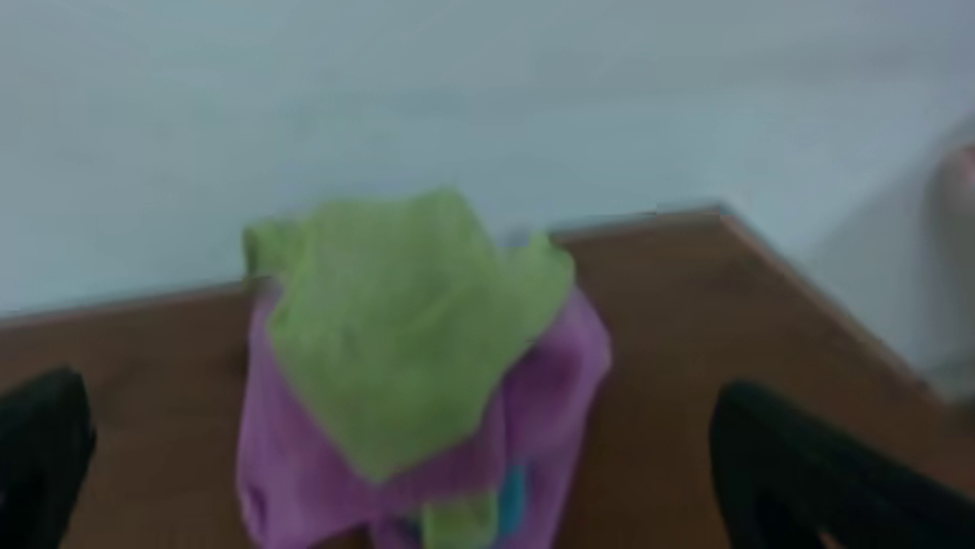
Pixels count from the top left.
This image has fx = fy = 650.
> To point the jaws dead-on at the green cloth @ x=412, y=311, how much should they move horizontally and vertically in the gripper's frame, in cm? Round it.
Right: 1cm / down: 13cm
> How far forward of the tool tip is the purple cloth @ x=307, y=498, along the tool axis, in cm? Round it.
17cm
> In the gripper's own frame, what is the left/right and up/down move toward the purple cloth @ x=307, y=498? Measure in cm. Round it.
Left: 5cm / down: 22cm
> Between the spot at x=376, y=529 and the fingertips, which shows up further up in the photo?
The fingertips
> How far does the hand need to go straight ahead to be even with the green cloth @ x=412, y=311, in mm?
206mm
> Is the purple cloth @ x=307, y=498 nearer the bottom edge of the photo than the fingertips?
Yes
